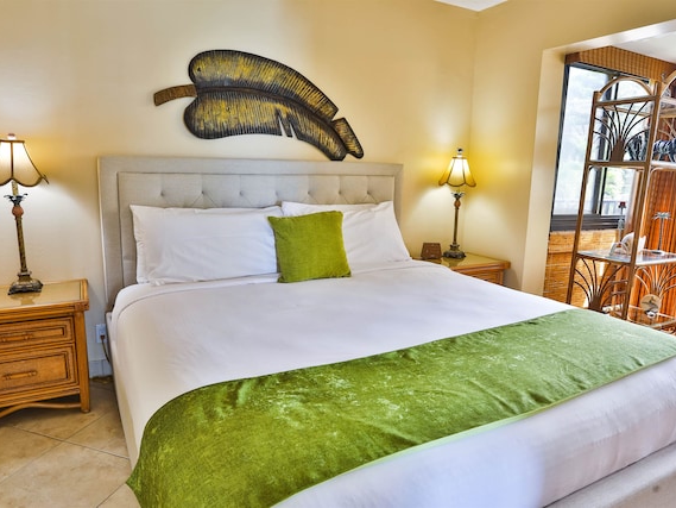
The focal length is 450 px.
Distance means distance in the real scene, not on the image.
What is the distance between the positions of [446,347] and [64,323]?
73.8 inches

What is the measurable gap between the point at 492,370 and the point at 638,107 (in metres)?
3.33

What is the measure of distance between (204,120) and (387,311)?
67.0 inches

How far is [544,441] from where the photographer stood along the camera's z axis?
1.19m

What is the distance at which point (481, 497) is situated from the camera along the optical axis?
1064mm

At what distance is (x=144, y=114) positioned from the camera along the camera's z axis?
2693mm

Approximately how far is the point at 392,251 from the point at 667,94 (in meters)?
3.07

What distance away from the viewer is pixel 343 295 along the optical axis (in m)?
2.29

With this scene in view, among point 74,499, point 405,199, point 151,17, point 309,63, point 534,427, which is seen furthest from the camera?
point 405,199

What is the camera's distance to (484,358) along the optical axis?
5.04 feet

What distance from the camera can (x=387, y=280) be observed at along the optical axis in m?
2.61

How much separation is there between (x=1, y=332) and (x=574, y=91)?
4060 millimetres

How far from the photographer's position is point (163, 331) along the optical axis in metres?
1.77

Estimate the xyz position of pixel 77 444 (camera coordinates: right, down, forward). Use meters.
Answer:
(-1.25, 0.91, 2.17)

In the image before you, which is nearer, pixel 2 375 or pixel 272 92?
pixel 2 375

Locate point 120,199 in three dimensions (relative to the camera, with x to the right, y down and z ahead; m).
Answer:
(-1.26, -0.32, 2.62)

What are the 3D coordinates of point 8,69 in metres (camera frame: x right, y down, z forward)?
(-1.72, -0.96, 2.36)

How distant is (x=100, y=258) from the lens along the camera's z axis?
2.71m

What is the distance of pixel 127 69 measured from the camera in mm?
2612

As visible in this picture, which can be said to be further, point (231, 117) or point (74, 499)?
point (231, 117)

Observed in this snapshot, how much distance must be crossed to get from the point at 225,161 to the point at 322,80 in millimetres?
931

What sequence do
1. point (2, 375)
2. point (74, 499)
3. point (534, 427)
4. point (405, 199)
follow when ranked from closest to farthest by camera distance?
point (534, 427)
point (74, 499)
point (2, 375)
point (405, 199)
